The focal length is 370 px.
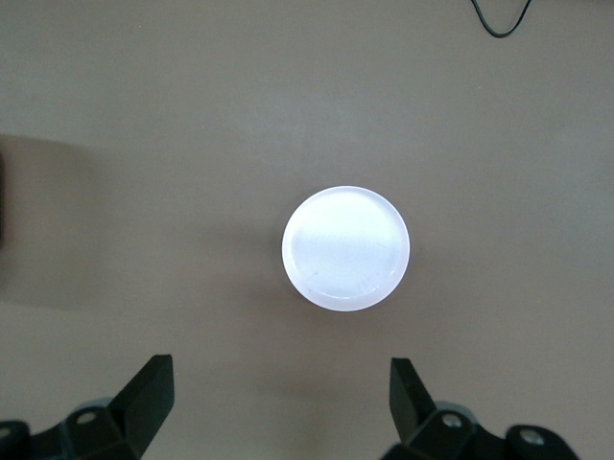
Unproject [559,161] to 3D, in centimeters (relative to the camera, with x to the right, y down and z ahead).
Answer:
(35.8, -10.0, 52.6)

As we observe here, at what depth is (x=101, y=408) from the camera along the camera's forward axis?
11.0cm

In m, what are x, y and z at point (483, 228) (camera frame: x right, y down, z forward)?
(0.254, -0.004, 0.542)

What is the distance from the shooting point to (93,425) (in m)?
0.10

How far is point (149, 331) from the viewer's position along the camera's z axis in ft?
1.89

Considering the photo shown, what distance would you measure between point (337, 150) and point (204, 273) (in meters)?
0.27

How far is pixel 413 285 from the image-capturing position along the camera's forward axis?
0.56 m

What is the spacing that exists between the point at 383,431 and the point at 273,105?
20.73 inches

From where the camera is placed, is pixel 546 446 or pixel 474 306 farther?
pixel 474 306

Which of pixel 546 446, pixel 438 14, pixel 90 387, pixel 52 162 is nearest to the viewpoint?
pixel 546 446

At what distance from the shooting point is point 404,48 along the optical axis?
512 mm

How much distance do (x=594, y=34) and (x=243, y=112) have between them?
494 millimetres

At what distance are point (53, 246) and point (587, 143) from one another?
0.80m

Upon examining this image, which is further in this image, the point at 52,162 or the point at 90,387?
the point at 90,387

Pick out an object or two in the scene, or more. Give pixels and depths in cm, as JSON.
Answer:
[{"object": "pale pink plate", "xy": [346, 247], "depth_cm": 54.5}]

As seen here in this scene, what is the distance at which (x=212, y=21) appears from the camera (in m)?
0.51

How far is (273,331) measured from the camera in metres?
0.57

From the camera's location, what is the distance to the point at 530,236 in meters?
0.54
